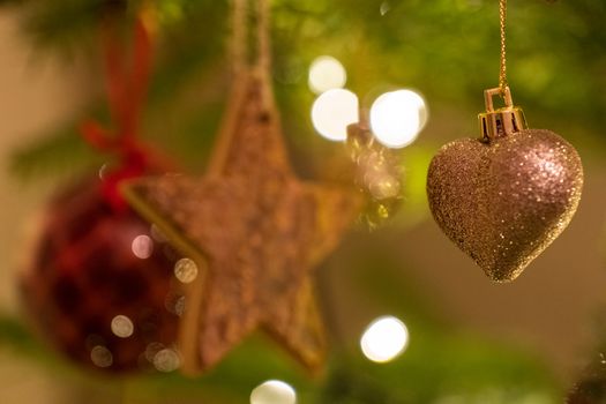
the ornament hanging string at [124, 106] z-depth	0.482 meters.
the red bauble at [104, 285] z-depth	0.440 meters.
the glittery gold heart ornament at [505, 195] z-depth	0.329 meters.
